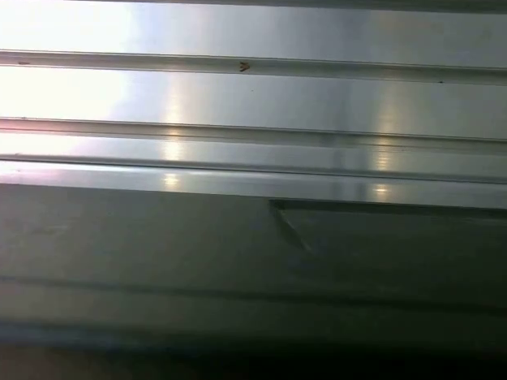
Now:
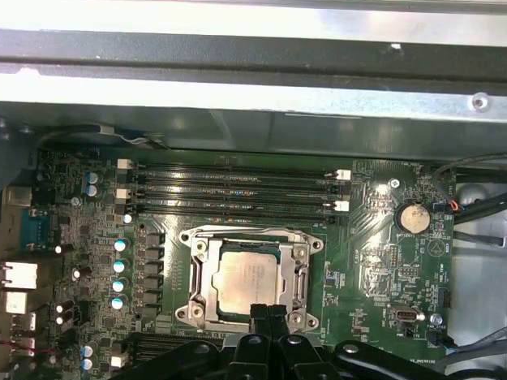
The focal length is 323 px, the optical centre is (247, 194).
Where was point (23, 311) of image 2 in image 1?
out of view
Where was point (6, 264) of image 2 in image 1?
out of view
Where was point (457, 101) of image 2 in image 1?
out of view
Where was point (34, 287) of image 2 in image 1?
out of view
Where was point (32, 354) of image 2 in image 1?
out of view
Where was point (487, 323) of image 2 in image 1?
out of view
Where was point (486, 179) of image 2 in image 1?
out of view
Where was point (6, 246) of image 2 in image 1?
out of view
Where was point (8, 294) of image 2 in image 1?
out of view
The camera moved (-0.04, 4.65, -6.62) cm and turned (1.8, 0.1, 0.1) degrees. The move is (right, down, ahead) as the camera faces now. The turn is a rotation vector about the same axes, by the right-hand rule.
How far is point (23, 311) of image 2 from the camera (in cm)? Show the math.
Match in image 1: out of view, so can't triangulate
Estimated depth ~ 20.7 cm
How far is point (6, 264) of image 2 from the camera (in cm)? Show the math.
Match in image 1: out of view, so can't triangulate
Estimated depth ~ 20.6 cm
